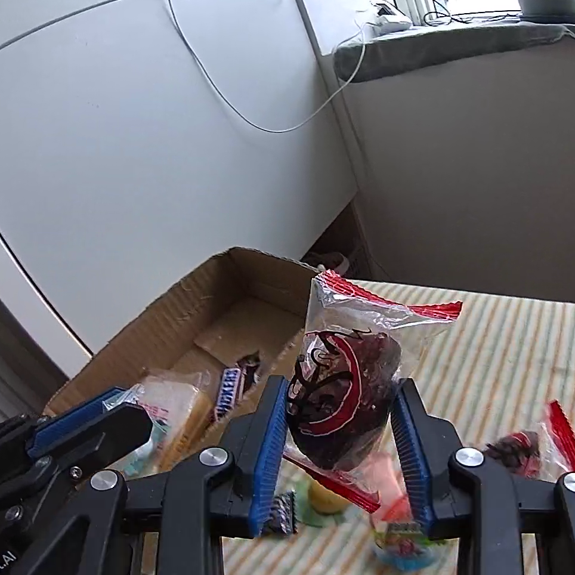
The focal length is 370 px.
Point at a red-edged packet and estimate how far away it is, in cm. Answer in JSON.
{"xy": [365, 340], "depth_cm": 11.2}
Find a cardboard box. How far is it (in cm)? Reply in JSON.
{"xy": [243, 303], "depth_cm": 37.4}
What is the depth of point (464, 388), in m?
0.234
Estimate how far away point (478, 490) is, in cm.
6.5
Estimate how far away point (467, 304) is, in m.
0.289
